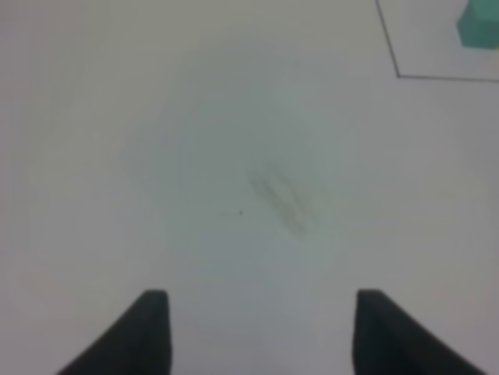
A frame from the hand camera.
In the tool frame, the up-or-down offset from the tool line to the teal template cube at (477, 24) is 0.068 metres up.
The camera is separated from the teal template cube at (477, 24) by 0.405 metres.
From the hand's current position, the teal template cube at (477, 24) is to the right.
